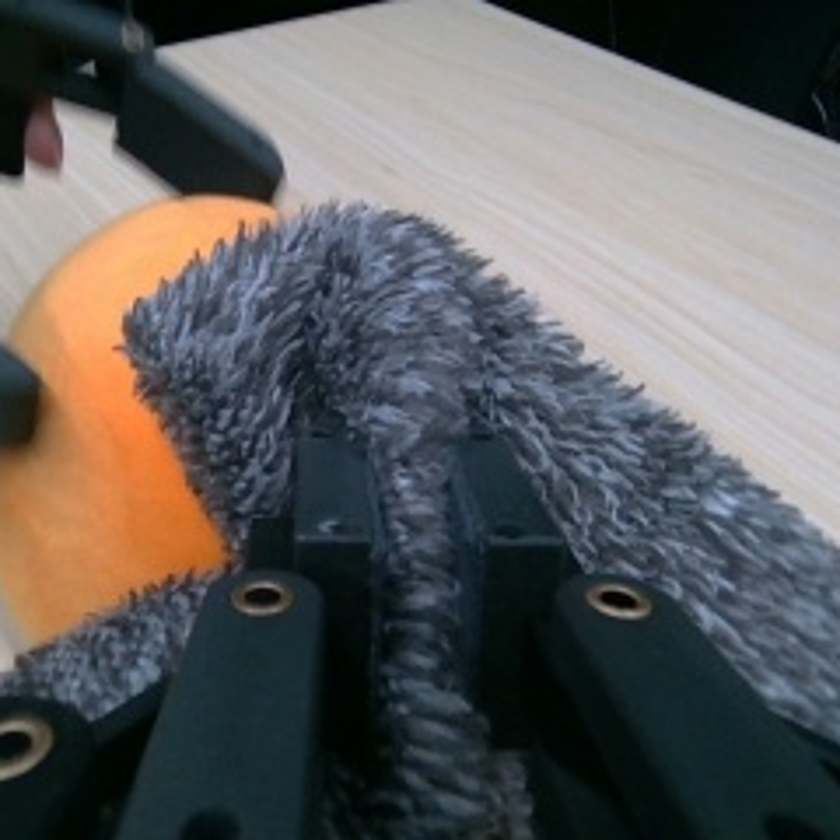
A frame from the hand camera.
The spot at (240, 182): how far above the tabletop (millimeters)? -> Its height is 112 millimeters.
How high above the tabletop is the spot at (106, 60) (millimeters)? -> Its height is 132 millimeters.
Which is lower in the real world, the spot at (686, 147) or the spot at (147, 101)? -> The spot at (686, 147) is lower.
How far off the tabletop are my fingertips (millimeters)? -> The drop is 112 millimeters.
